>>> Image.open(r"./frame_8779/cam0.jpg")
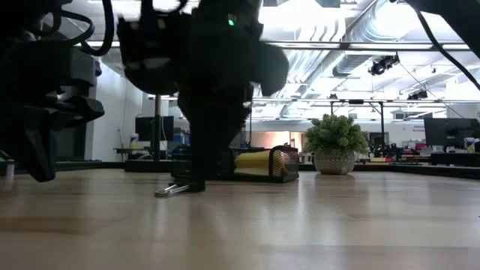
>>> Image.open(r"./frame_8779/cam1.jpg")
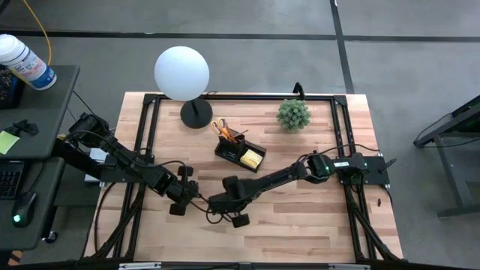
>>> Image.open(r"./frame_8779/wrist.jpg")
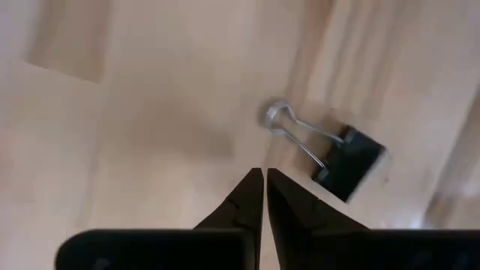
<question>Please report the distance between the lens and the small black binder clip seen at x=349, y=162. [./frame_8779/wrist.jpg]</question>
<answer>4.5 in.</answer>
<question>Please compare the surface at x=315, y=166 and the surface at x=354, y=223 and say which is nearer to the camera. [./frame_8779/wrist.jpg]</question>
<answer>The surface at x=354, y=223.</answer>
